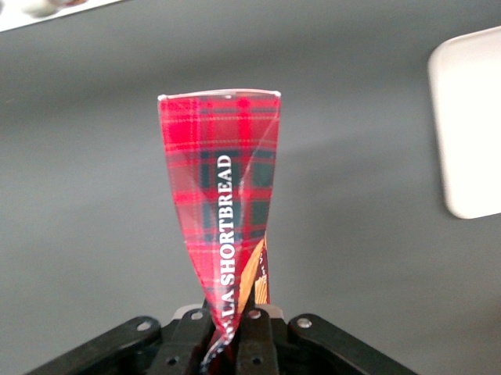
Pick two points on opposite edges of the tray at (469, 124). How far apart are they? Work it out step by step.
Real size ≈ 26.7 cm
Edge pixels: (464, 35), (464, 219)
Size in pixels = 219 − 35 = 184 px
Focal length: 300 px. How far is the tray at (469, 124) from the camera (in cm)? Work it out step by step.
Depth = focal length × real size ÷ size in pixels = 300 × 26.7 ÷ 184 = 43.5 cm
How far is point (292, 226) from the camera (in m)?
0.477
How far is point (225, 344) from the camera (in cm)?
10.4
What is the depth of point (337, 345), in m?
0.095
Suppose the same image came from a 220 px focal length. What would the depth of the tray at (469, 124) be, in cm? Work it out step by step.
Depth = focal length × real size ÷ size in pixels = 220 × 26.7 ÷ 184 = 31.9 cm
